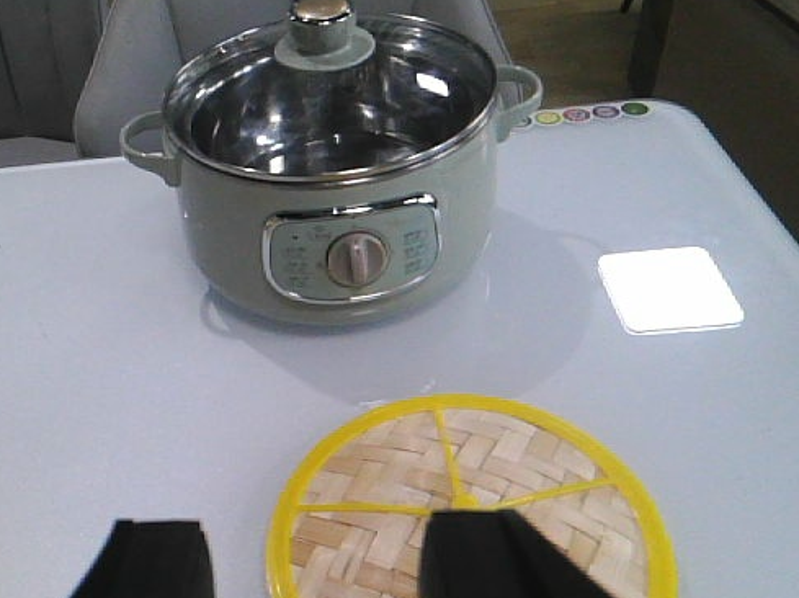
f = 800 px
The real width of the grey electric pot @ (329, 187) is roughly 251 millimeters.
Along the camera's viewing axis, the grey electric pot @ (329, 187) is 503 millimeters out.
